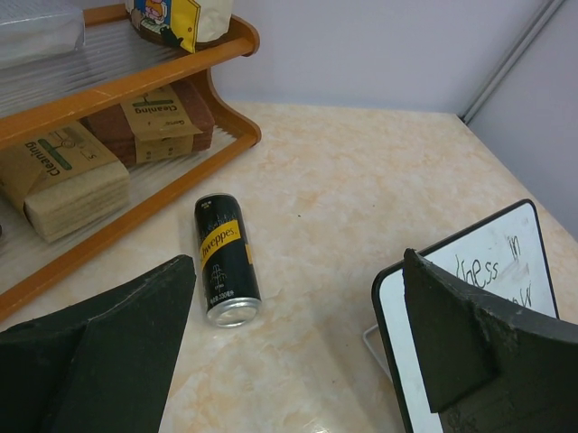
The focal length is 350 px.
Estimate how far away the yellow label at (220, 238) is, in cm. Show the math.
Actual span: about 5.3 cm
Edge pixels: (200, 255), (238, 225)
Apparent span = sqrt((238 - 200)^2 + (255 - 225)^2) = 48 px
Distance from the camera = focal length * actual span / apparent span = 350 * 5.3 / 48 = 38.6 cm
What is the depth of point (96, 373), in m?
0.079
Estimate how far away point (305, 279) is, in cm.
44.6
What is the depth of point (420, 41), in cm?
70.8
